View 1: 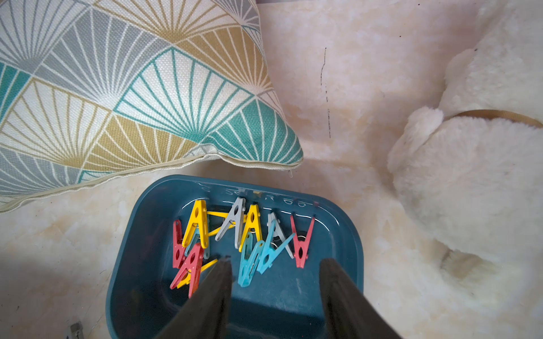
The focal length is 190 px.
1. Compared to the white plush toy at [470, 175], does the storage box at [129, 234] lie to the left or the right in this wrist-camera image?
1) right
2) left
2) left
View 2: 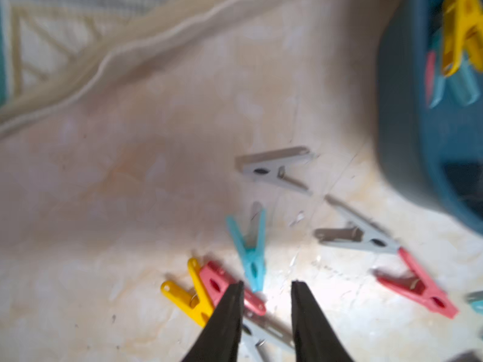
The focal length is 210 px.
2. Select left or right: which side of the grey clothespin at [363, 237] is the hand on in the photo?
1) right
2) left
2) left
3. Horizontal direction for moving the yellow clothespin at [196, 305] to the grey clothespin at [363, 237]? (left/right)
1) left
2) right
2) right
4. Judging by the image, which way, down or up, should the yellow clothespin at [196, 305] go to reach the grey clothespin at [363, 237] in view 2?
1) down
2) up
2) up
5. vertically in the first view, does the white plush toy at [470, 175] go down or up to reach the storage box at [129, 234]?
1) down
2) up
1) down
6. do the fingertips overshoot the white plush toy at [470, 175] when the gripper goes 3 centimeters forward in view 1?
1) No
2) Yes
1) No
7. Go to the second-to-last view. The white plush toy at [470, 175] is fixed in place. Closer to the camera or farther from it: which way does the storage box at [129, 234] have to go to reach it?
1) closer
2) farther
1) closer
